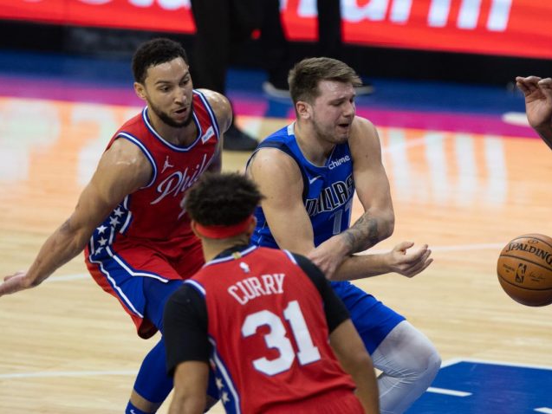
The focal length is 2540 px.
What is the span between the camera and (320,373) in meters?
7.70

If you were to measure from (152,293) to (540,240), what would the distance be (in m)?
1.83

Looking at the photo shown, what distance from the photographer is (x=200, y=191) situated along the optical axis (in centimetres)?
793

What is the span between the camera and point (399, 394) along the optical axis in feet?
34.7

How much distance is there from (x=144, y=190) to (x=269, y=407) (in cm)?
352

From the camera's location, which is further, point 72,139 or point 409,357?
point 72,139

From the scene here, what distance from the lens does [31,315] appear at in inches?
582

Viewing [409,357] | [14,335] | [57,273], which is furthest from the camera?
[57,273]

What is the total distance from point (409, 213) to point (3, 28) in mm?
15654

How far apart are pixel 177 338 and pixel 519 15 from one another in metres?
22.7

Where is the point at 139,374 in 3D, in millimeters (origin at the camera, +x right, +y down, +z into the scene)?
(-582, 713, 10779)

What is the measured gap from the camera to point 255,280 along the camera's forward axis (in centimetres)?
771

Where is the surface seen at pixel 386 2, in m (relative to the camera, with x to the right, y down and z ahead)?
(1.34, -2.47, 30.57)

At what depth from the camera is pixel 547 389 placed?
12552 mm

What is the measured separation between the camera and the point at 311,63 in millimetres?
10501

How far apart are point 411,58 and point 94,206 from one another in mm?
21582

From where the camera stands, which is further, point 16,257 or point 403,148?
point 403,148

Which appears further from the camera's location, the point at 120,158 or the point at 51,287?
the point at 51,287

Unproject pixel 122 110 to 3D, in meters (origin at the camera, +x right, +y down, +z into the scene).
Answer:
(-1.68, -1.06, 27.70)

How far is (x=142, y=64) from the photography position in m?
11.1

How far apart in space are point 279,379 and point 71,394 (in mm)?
4806

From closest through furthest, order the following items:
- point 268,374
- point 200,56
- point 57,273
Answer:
1. point 268,374
2. point 57,273
3. point 200,56

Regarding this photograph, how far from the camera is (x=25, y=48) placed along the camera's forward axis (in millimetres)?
34926
